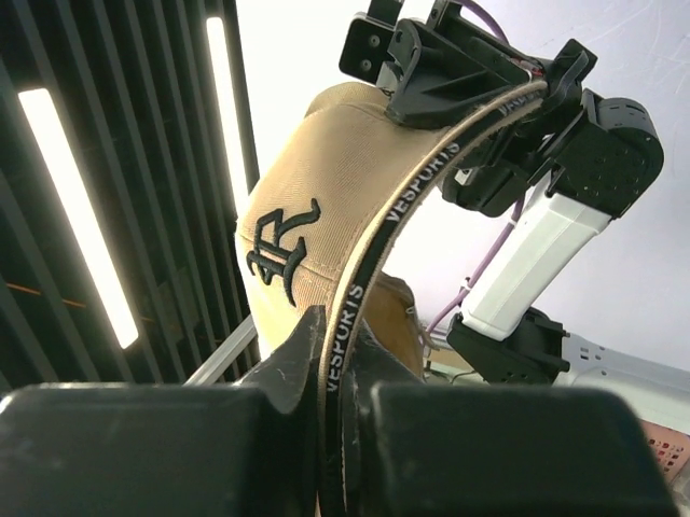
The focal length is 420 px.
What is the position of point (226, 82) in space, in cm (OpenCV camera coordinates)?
(-63.2, -102.0, 237.2)

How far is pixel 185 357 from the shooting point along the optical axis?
2.594 metres

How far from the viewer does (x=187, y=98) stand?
2.187m

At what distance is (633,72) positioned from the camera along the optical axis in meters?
0.562

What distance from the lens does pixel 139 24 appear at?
1856mm

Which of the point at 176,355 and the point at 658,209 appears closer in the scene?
the point at 658,209

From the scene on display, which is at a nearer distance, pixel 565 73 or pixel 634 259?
pixel 565 73

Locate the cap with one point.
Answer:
(325, 183)

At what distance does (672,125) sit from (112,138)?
200.8 cm

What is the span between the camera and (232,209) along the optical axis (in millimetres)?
2640

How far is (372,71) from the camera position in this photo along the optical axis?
32.1 cm

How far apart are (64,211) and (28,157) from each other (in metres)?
0.216

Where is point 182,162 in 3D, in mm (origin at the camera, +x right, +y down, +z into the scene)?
(-830, -538, 2240)

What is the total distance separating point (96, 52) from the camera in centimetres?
170.7

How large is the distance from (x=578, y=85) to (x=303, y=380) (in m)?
0.320

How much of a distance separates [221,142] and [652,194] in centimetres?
223.6

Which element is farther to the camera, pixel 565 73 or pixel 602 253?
pixel 602 253

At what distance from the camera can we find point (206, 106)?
2.310m
